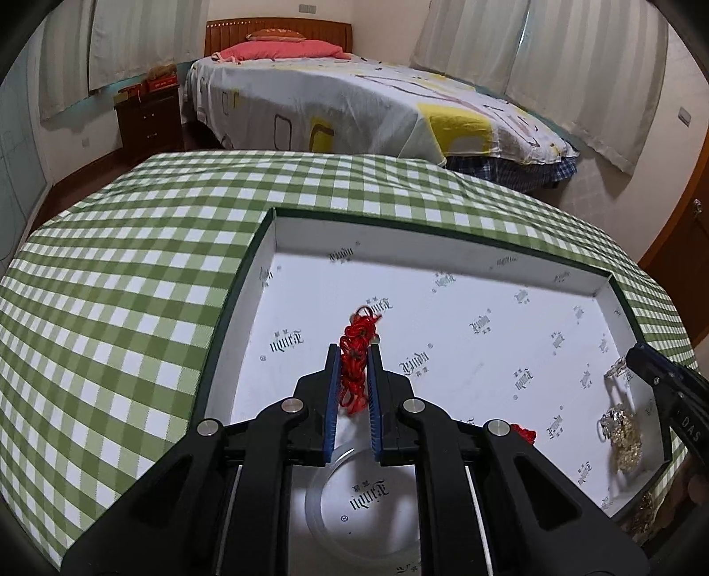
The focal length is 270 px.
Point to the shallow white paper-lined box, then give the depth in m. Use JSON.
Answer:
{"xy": [443, 248], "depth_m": 0.188}

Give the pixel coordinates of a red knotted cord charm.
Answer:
(357, 350)

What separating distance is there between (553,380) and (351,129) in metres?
0.487

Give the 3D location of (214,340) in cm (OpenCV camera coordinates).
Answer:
(-6.1, 2.4, 10.5)

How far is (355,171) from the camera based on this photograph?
0.939 feet

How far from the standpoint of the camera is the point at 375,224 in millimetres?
178

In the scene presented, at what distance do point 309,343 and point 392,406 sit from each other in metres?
0.082

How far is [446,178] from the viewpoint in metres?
0.336

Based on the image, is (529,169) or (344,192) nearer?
(344,192)

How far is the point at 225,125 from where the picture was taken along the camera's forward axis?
94.3 centimetres

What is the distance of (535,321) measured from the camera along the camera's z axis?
18.1 centimetres

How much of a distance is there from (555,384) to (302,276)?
0.638ft

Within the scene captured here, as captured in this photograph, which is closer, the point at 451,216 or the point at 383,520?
the point at 383,520

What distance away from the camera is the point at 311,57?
1377 mm

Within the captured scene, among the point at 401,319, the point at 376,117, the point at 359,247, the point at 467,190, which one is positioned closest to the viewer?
the point at 401,319

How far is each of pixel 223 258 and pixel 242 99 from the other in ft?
2.922

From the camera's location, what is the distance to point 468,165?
0.467m

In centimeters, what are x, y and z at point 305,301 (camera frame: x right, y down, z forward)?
(-3.0, 1.0, 16.6)

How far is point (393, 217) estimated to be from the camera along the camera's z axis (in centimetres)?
23.6

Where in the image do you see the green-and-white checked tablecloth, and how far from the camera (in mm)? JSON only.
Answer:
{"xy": [133, 266], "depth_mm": 163}
